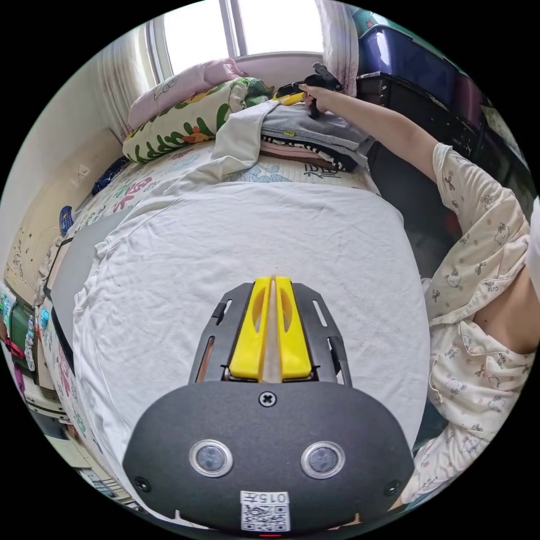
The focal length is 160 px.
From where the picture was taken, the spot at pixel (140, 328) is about 27.9 cm away.
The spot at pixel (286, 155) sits 58.6 cm from the camera.
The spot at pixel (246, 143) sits 61.5 cm from the camera.
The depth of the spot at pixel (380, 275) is 28.2 cm.
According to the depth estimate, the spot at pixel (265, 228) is 36.0 cm from the camera.
